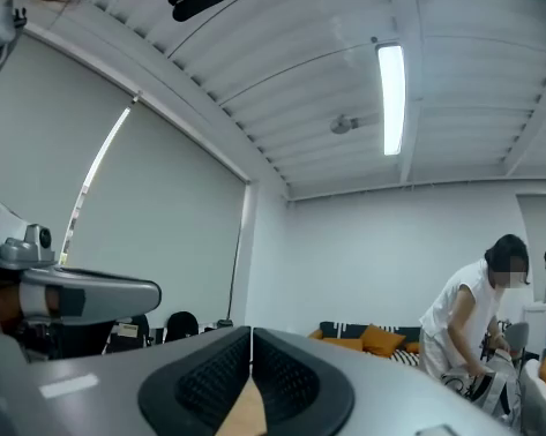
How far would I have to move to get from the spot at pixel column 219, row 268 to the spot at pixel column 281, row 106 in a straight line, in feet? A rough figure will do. 6 ft
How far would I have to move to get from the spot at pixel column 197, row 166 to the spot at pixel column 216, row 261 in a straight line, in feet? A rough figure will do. 4 ft
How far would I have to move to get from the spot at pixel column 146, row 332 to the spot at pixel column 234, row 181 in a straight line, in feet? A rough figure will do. 7 ft
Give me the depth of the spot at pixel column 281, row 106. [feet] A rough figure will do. 6 ft
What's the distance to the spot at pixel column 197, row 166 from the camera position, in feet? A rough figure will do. 6 ft
